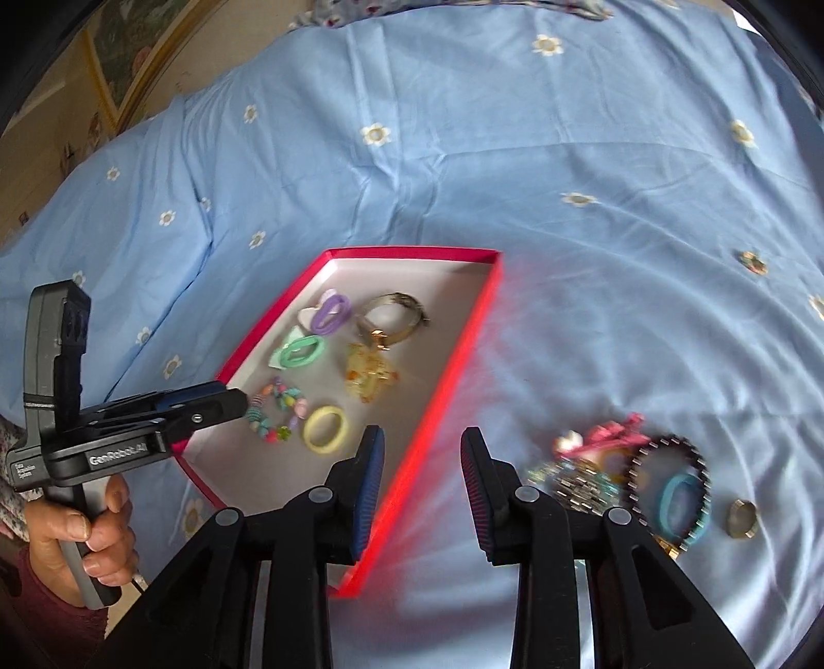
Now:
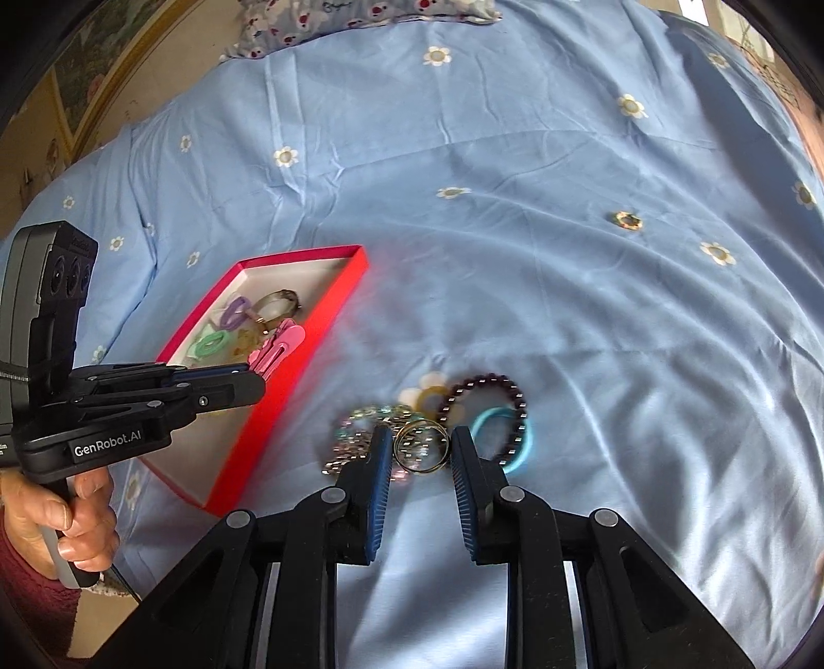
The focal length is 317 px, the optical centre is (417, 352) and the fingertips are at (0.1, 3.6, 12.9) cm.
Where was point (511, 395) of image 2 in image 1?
[692, 460]
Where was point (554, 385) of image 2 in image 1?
[726, 451]
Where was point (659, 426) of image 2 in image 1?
[793, 495]
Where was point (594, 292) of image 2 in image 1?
[750, 349]
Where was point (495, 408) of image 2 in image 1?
[680, 475]
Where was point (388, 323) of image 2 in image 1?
[551, 358]
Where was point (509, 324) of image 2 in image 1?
[683, 377]
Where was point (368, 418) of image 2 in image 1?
[548, 477]
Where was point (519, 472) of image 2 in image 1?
[698, 545]
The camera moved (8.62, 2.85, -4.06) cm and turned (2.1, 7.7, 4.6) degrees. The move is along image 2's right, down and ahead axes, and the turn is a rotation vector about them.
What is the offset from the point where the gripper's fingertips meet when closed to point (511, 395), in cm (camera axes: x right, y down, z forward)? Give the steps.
Same point in image 1: (692, 460)
Lens distortion: too large to triangulate
Estimated depth ≈ 17.4 cm
Right of the camera = (x - centre x) · depth / focal length = (511 - 417) · 17.4 / 317 = 5.2 cm
Down from the camera = (y - centre y) · depth / focal length = (395 - 352) · 17.4 / 317 = 2.4 cm
From the fingertips = (right, down, depth) - fingertips = (5.2, 2.4, 17.4) - (0.1, 3.6, 12.9) = (5.1, -1.2, 4.5) cm
Between the fingers? no
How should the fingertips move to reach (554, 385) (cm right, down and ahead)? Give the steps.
Same point in image 1: (726, 451)
Lens distortion: too large to triangulate
Estimated depth ≈ 17.2 cm
Right of the camera ≈ 8.0 cm
Down from the camera ≈ 1.9 cm
From the fingertips = (right, down, depth) - fingertips = (8.0, 1.9, 17.2) - (0.1, 3.6, 12.9) = (7.9, -1.7, 4.3) cm
Between the fingers? no
